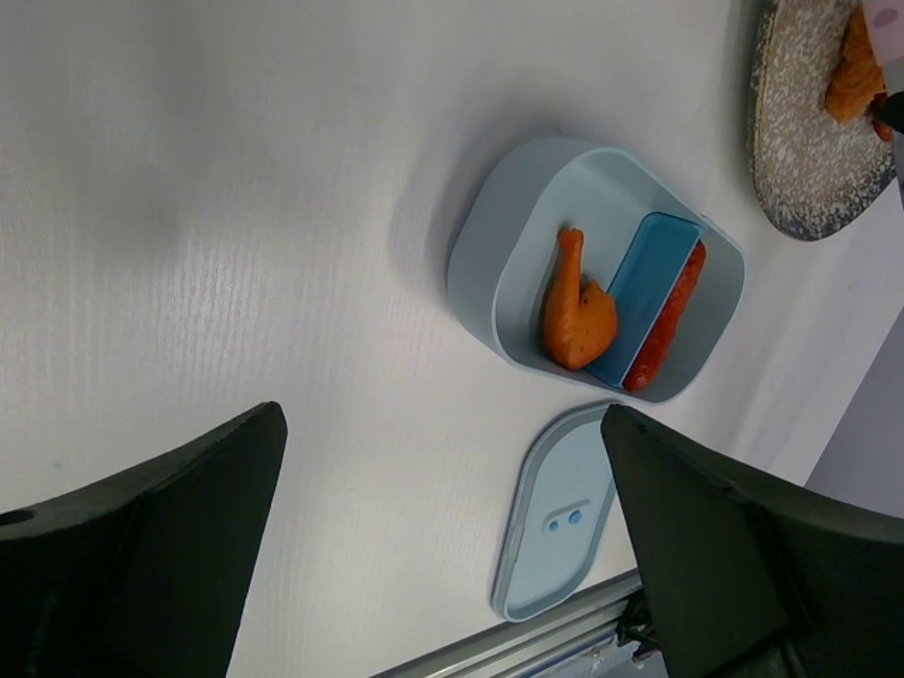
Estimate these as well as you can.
To line up with the pale-blue lunch box @ (486, 254), the gripper must shift right.
Along the camera's viewing axis, the pale-blue lunch box @ (486, 254) is 0.224 m out.
